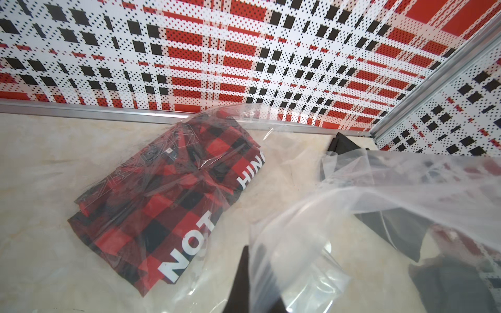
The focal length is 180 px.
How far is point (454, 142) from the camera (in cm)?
47.9
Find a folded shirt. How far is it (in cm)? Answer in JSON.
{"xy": [167, 200], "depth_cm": 31.7}
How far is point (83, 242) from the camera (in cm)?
26.8
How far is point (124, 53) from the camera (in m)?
0.355
